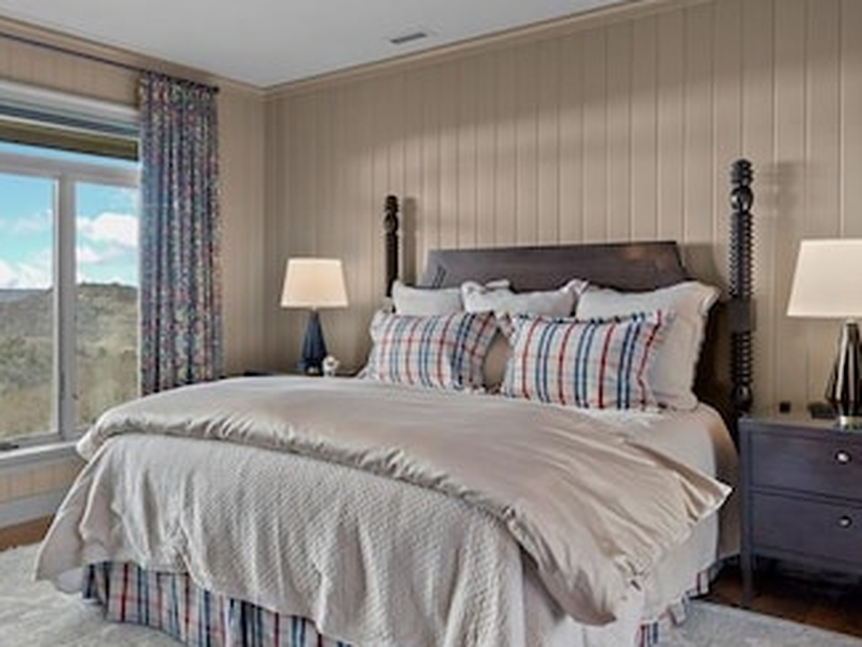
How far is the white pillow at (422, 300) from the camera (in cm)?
433.2
